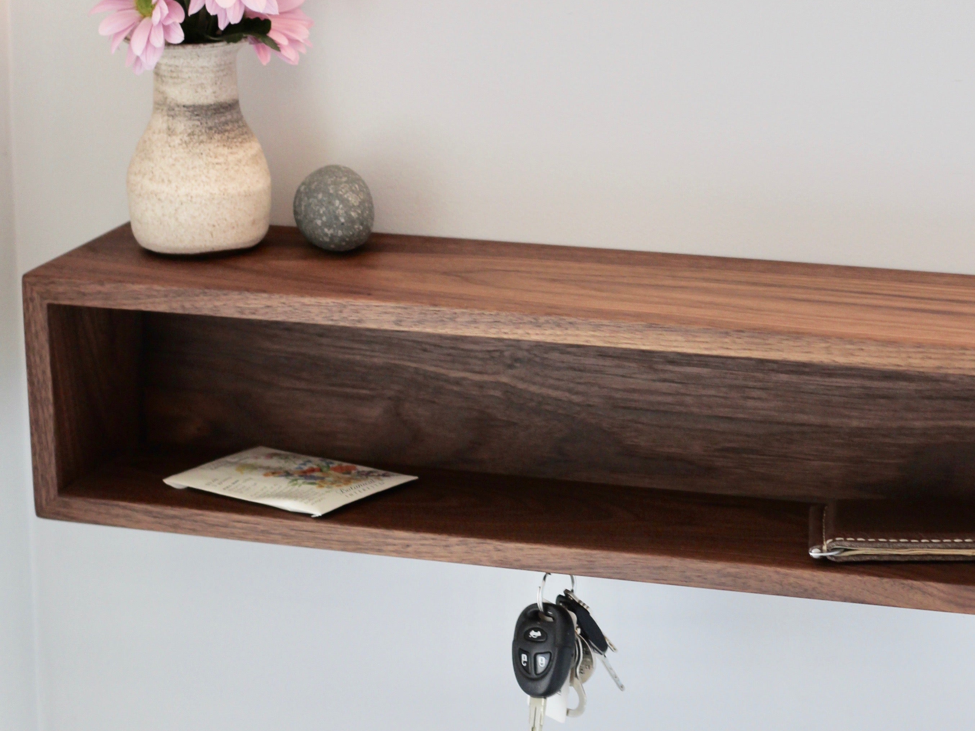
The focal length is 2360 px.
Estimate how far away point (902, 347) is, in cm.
117.3
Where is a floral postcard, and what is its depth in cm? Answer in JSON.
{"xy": [288, 479], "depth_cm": 134.4}
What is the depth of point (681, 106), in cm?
133.7
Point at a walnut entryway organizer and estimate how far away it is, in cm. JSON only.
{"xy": [618, 410], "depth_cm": 136.3}
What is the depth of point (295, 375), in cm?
141.7
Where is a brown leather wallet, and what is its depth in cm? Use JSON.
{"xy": [908, 529], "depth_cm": 122.4}
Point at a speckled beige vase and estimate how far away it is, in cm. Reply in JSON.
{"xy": [198, 159], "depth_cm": 132.1}
